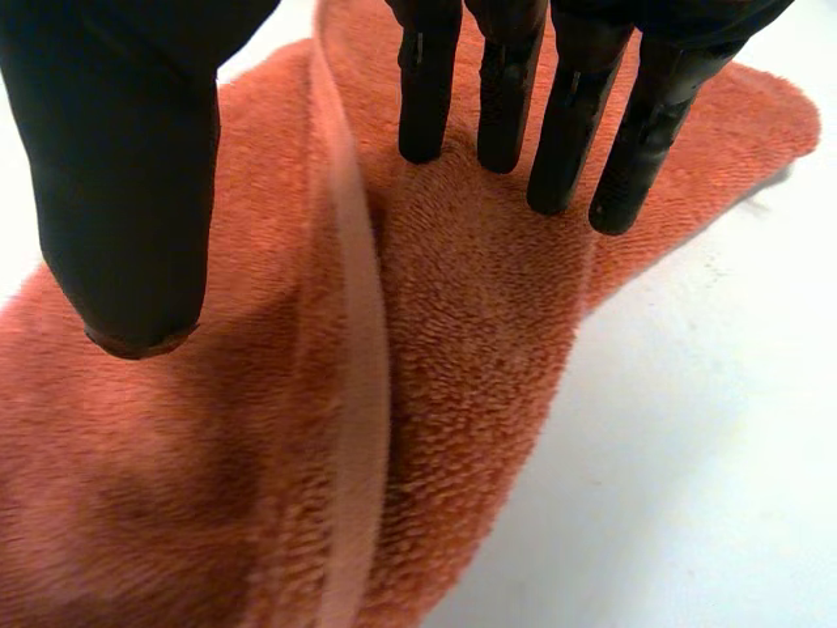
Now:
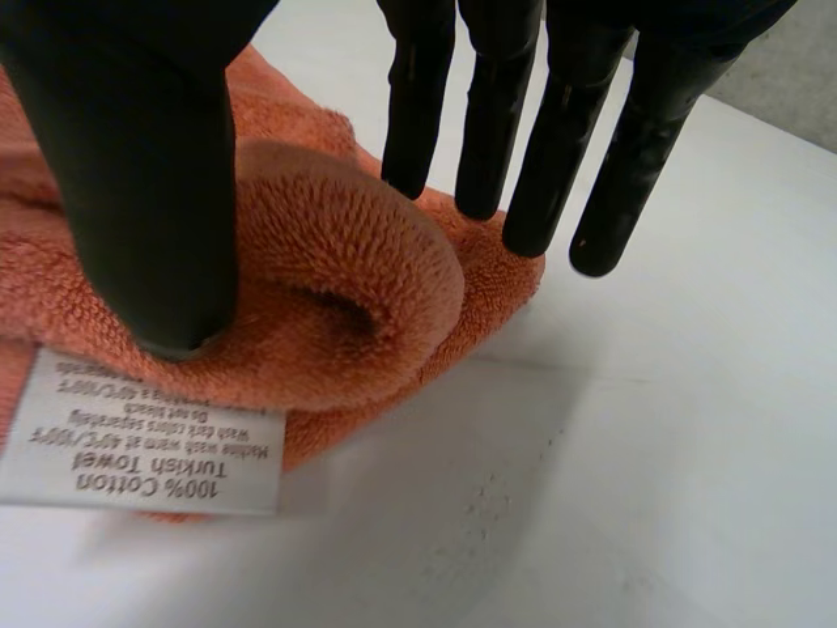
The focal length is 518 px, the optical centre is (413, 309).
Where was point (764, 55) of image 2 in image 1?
out of view
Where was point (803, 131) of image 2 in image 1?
out of view
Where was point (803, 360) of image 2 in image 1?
out of view
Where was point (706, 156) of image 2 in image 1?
out of view
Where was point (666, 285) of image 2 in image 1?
out of view
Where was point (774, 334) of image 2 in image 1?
out of view
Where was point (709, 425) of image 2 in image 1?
out of view
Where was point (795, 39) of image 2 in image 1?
out of view
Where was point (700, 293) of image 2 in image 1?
out of view
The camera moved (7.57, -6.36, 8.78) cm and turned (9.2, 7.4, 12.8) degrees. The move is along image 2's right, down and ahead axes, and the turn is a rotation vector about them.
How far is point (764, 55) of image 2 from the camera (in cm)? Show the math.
Same point in image 1: out of view, so can't triangulate
Depth by eye: about 50.1 cm
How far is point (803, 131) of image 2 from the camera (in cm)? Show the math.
Same point in image 1: out of view, so can't triangulate
Depth by eye: about 51.0 cm
